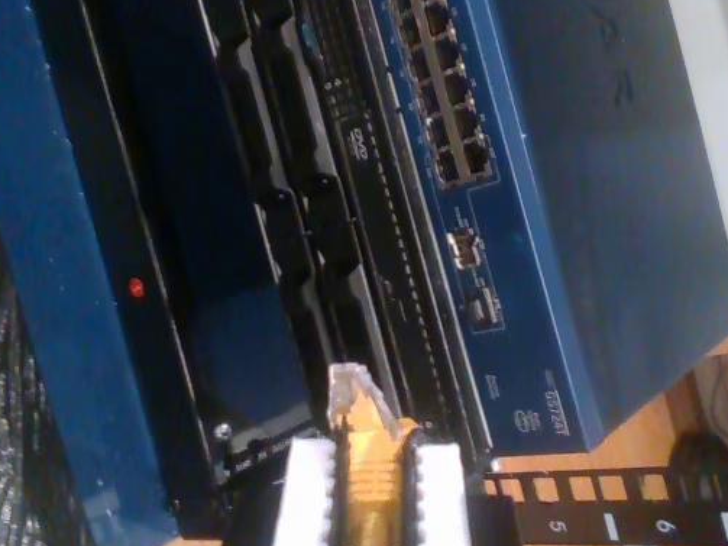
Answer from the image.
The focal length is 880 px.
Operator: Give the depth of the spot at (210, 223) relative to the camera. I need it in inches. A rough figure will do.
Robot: ~18 in.
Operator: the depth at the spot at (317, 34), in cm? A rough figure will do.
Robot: ~37 cm.
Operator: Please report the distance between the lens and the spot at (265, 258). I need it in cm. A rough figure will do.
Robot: ~43 cm.
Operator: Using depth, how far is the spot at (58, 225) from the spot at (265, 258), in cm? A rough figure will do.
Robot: ~13 cm.
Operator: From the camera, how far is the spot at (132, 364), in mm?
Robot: ~505 mm.
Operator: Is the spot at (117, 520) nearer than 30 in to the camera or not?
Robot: Yep.
